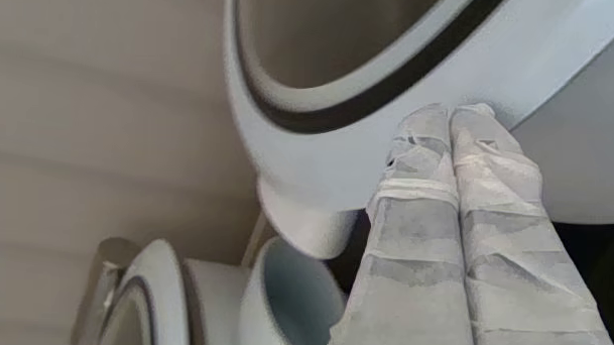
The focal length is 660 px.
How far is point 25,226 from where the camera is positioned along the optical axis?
526mm

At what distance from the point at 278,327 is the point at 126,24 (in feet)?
0.908

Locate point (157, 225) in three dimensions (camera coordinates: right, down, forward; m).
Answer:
(-0.118, 0.042, 0.552)

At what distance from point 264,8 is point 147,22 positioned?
0.178 meters

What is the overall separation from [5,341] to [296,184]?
447mm

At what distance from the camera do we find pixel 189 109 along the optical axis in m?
0.510

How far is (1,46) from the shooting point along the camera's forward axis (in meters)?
0.459

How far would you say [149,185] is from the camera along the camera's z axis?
0.534 m

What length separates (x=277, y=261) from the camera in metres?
0.308

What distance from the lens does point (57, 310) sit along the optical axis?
0.569m

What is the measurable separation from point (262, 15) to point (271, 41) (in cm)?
1.9

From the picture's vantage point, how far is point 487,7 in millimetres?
143

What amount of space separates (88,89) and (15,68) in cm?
4.6

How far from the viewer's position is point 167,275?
33.9 centimetres

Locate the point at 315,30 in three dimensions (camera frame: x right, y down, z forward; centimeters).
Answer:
(0.5, -7.0, 32.7)

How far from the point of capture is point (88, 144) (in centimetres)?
50.5

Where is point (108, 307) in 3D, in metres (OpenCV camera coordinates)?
(-0.137, 0.094, 0.484)
